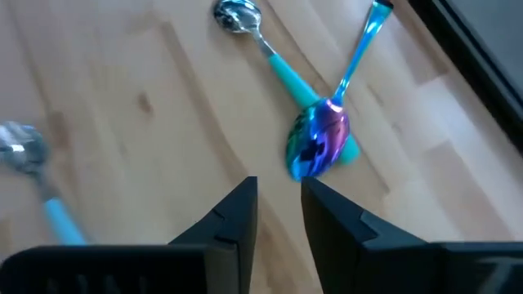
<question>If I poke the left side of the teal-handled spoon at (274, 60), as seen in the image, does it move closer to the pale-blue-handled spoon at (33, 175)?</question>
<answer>No</answer>
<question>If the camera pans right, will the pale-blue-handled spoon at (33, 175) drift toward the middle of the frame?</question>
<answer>No</answer>
